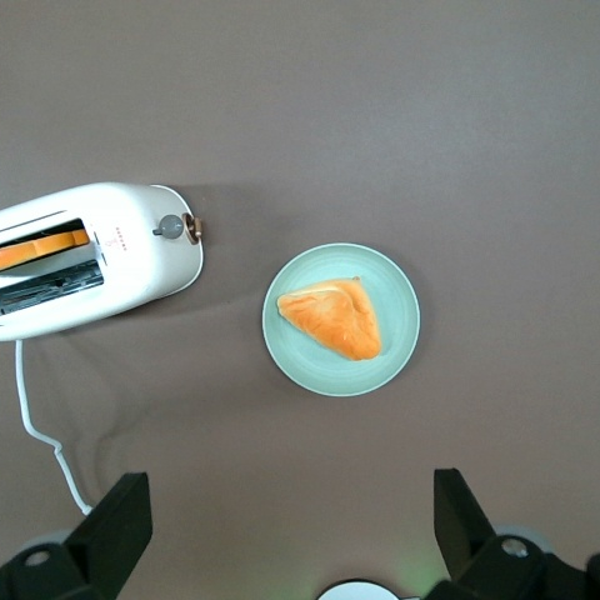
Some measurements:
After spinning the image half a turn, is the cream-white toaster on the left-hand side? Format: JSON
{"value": "no"}

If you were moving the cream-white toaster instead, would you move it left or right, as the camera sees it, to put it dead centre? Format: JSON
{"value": "right"}

